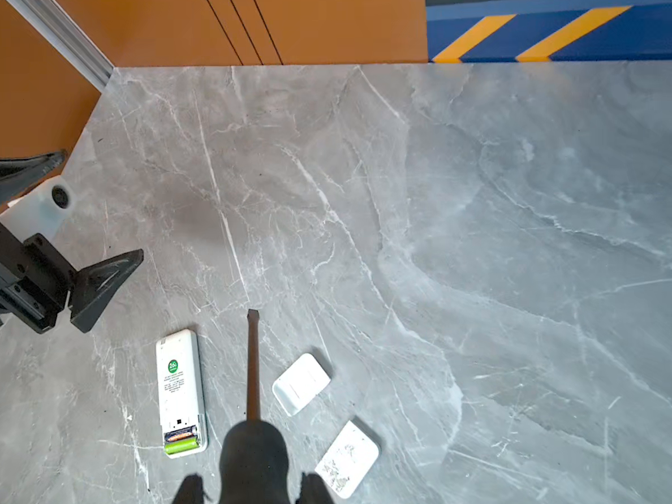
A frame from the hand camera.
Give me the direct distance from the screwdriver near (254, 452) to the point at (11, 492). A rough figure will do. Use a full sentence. Going straight from the screwdriver near (254, 452) to the point at (11, 492) covers 61 cm.
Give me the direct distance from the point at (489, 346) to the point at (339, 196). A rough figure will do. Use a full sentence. Going straight from the point at (489, 346) to the point at (339, 196) covers 21 cm.
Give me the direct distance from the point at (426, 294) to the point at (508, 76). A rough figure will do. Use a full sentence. Going straight from the point at (426, 294) to the point at (508, 76) covers 24 cm.
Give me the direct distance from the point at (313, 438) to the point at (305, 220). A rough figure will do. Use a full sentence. Going straight from the point at (313, 438) to the point at (305, 220) covers 23 cm.
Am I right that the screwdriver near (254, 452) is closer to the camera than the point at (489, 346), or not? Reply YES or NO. YES.
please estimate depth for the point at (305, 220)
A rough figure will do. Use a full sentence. The estimated depth of the point at (305, 220) from the camera is 46 cm.
